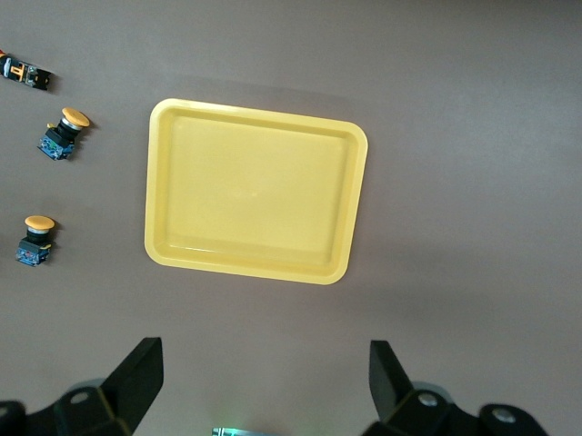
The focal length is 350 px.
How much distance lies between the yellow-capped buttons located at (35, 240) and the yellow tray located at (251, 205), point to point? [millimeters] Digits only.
353
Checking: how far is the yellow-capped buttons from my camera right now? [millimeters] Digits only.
563
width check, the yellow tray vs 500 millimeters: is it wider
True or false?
false
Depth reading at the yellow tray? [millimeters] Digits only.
586
